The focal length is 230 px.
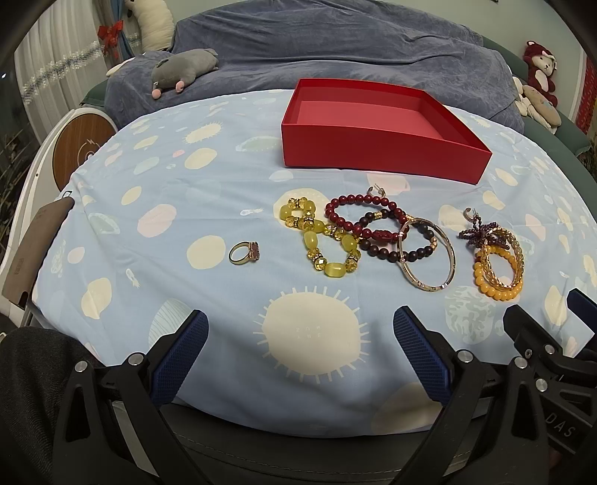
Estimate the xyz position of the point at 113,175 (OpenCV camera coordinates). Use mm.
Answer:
(-307, -111, 275)

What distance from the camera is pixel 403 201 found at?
0.656ft

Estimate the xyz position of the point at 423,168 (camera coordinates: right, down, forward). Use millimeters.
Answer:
(135, -80, 215)

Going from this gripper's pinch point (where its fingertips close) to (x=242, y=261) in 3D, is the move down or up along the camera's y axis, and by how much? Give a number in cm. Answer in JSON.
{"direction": "up", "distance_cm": 2.1}

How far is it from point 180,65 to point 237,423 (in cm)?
124.6

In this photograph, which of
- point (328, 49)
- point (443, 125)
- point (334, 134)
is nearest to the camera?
point (334, 134)

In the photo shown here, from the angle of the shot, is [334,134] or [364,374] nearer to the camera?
[364,374]

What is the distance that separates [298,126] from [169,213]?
152 mm

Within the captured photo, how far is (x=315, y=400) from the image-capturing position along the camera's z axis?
0.107m

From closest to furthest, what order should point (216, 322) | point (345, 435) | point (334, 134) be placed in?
point (345, 435), point (216, 322), point (334, 134)

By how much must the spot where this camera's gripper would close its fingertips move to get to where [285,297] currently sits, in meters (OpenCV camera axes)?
(-0.009, 0.001, 0.018)

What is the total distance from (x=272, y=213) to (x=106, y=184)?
0.301 metres

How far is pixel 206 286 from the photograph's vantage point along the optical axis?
0.155m

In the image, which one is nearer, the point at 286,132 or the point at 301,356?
the point at 301,356

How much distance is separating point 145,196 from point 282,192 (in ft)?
0.554

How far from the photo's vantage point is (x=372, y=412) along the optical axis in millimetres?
99

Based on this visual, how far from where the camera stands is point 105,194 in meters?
0.243

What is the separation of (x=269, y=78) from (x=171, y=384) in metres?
1.019

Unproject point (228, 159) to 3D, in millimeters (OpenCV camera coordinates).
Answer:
(-85, -100, 254)

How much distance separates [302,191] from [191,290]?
0.428ft

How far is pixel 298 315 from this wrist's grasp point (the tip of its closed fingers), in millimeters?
15

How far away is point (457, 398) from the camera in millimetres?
43

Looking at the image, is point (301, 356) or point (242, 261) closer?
point (301, 356)

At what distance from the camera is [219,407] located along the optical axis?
10.5cm

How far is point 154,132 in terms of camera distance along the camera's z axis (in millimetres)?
360

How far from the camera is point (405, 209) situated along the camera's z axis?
194 millimetres

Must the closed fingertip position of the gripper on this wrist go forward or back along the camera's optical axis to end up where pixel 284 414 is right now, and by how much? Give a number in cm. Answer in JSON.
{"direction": "back", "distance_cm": 2.8}
